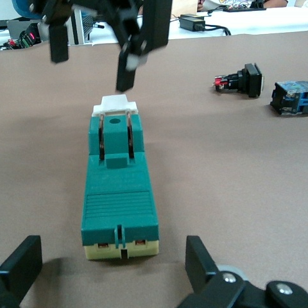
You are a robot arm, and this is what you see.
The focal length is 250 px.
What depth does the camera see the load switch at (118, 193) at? about 6.0 in
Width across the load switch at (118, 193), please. about 1.6 in
